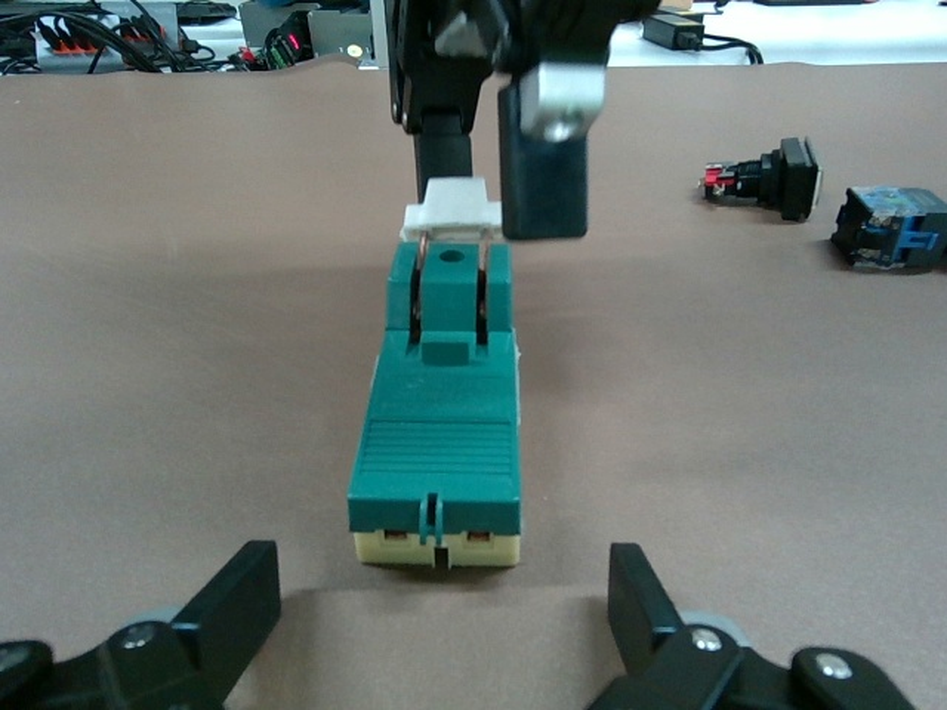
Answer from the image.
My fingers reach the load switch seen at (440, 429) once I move 0 millimetres left, 44 millimetres up and 3 millimetres back.
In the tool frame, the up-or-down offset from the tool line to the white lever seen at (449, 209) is 114 millimetres up.
